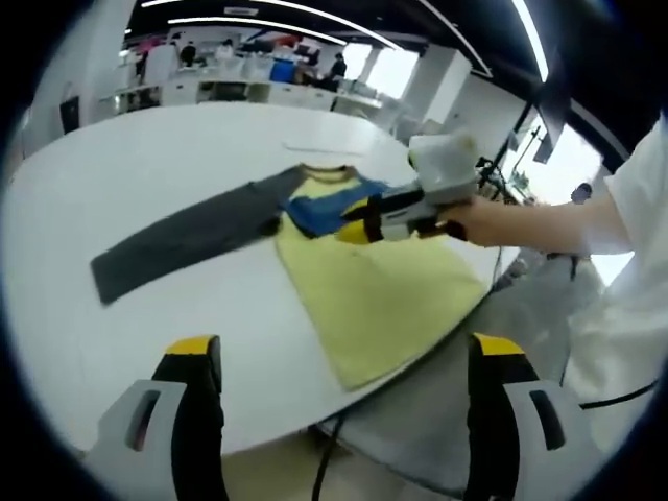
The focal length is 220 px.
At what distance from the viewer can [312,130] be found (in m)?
0.76

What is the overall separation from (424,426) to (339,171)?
0.54m

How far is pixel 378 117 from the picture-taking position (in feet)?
7.57

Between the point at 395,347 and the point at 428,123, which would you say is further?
the point at 428,123

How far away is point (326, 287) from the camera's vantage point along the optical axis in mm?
287

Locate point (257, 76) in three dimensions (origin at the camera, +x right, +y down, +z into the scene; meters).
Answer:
(-0.924, -1.819, 1.747)

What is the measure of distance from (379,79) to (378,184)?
738.0cm

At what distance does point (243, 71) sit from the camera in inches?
63.84

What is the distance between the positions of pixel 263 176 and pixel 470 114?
5422 mm

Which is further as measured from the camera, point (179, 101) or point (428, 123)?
point (428, 123)

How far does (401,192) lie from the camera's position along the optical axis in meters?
0.28

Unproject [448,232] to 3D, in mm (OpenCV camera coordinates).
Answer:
(141, -17, 273)

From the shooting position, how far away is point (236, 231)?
0.30 m

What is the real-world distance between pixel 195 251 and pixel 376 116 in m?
2.62

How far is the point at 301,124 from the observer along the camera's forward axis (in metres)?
0.78

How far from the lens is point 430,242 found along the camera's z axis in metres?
0.46

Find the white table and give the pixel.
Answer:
[136, 157]

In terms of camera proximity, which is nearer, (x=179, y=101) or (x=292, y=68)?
(x=179, y=101)
